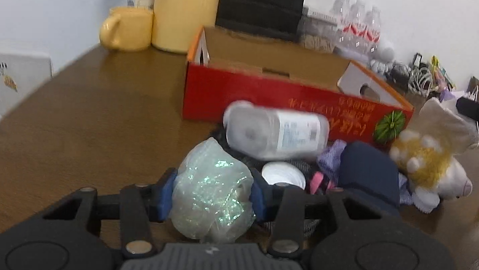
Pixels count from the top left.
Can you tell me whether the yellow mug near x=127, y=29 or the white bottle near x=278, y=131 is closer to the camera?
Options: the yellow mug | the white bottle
the white bottle
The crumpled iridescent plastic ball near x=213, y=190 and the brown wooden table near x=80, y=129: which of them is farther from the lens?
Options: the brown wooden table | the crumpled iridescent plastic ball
the brown wooden table
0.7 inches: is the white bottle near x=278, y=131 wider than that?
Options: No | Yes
Yes
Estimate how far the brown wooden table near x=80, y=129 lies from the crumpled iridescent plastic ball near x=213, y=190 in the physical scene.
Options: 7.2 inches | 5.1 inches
7.2 inches
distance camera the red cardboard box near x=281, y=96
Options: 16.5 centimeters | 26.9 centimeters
26.9 centimeters
